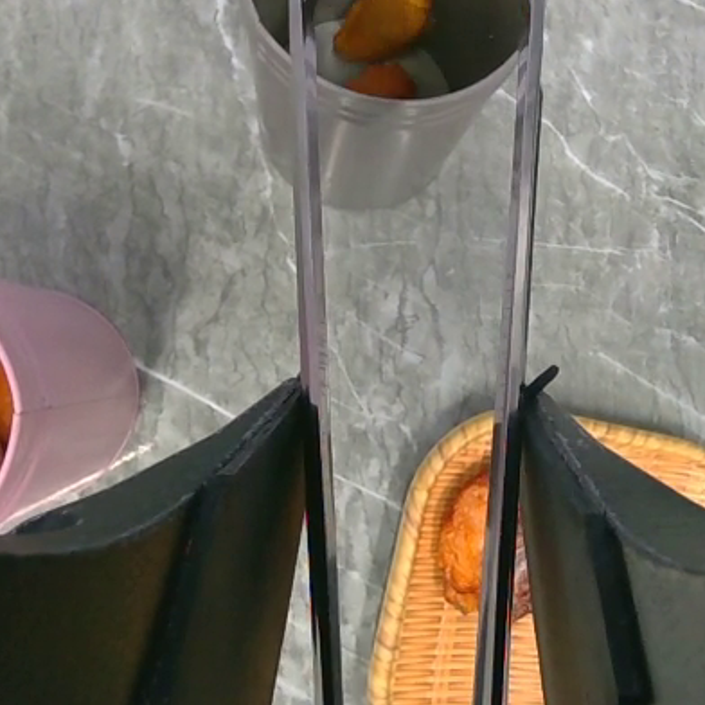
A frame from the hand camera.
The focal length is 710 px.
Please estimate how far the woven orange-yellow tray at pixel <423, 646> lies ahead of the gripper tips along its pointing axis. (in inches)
The woven orange-yellow tray at pixel <423, 646> is 0.6 inches ahead.
